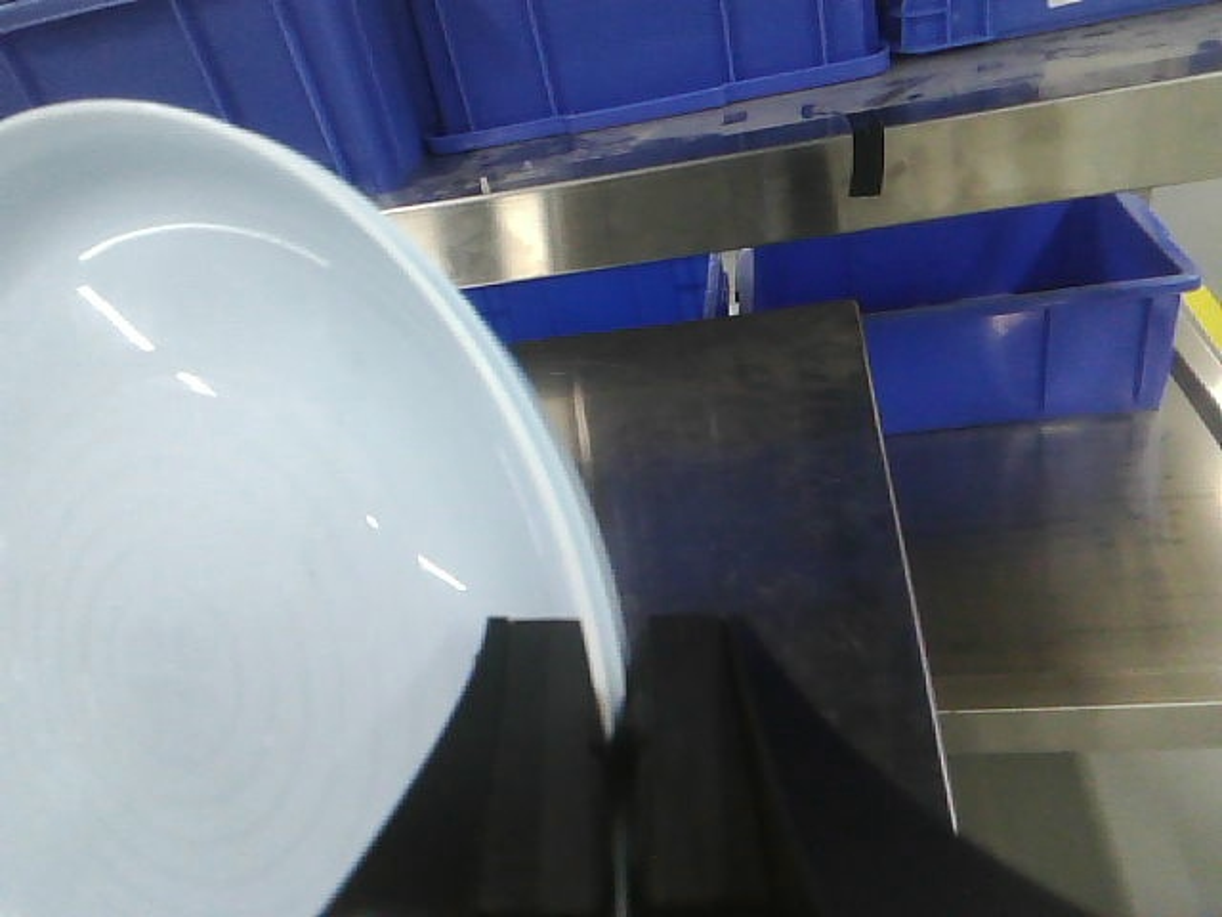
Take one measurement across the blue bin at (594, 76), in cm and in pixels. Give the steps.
True size ≈ 31.2 cm
Opposite edges: (434, 76), (858, 76)
Apparent size = 858 - 434 = 424 px
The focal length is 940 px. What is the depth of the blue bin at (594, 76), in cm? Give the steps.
Depth = focal length × true size / apparent size = 940 × 31.2 / 424 = 69.2 cm
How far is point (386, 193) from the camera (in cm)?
65.3
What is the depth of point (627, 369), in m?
0.576
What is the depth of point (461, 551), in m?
0.144
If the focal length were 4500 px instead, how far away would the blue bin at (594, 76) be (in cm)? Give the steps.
Depth = focal length × true size / apparent size = 4500 × 31.2 / 424 = 331.1 cm
